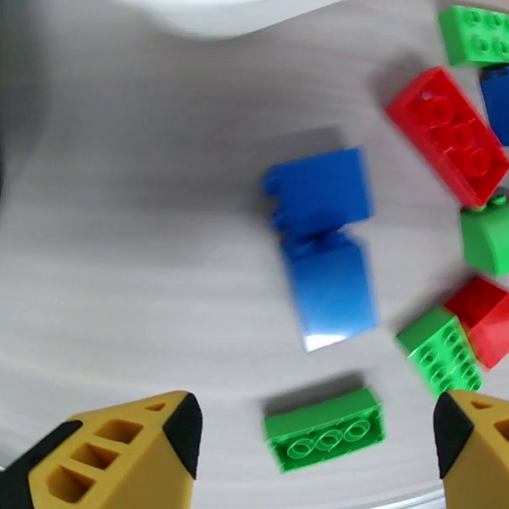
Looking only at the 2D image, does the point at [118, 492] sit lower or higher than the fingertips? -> lower
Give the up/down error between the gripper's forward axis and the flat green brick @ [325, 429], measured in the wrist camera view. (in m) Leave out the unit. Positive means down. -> +0.078
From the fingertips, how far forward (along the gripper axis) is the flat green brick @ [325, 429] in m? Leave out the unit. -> 0.047
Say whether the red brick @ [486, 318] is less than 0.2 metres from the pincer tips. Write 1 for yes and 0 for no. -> 1
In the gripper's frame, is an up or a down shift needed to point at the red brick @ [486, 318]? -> down
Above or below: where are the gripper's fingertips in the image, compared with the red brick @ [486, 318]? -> below
